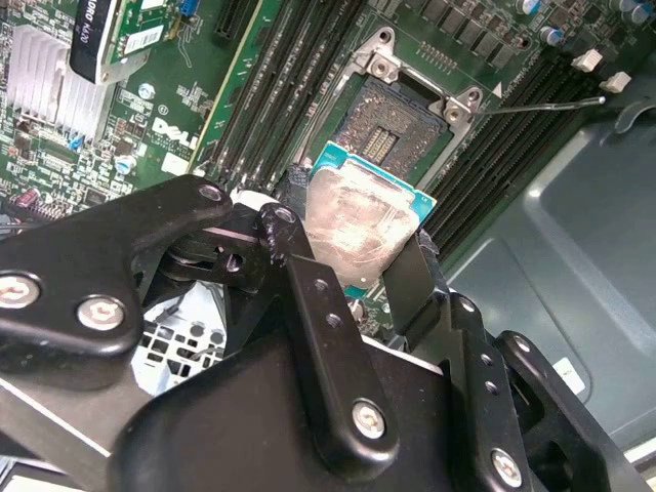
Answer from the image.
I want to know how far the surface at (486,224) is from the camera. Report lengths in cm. Around 26 centimetres.
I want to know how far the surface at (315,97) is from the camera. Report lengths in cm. Around 21 centimetres.
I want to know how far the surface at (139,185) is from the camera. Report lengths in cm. Around 24 centimetres.
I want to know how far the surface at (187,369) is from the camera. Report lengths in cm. Around 30 centimetres.
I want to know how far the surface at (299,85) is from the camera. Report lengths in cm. Around 21 centimetres.
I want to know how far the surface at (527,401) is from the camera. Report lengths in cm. Around 10 centimetres.
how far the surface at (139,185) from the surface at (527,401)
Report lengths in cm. Best guess: 23 centimetres.
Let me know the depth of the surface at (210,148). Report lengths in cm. About 21 centimetres.
